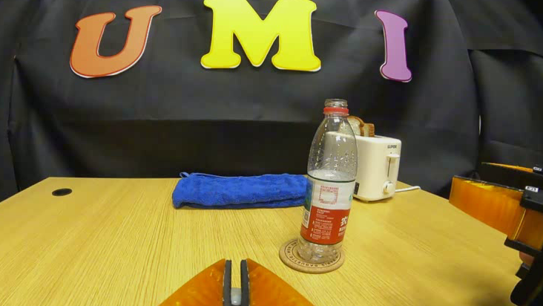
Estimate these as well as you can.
Check whether the distance from the camera to the folded blue towel at x=241, y=190 exceeds 0.8 m. no
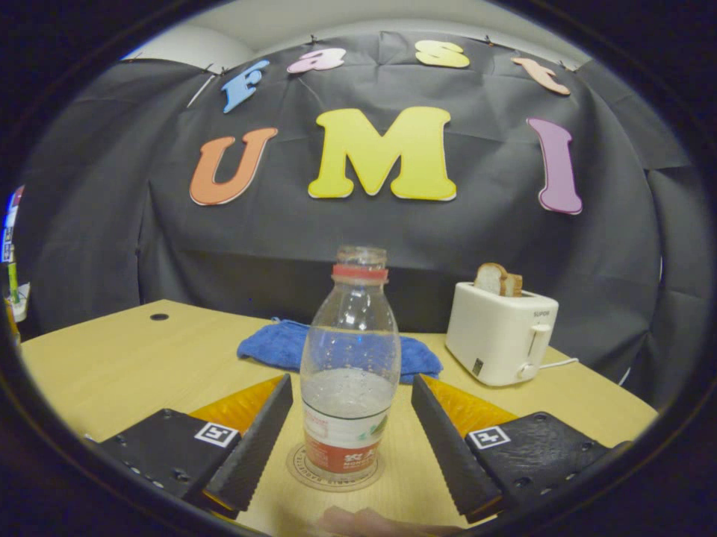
Check whether the distance from the camera to the spot at pixel x=553, y=335 exceeds 1 m. no
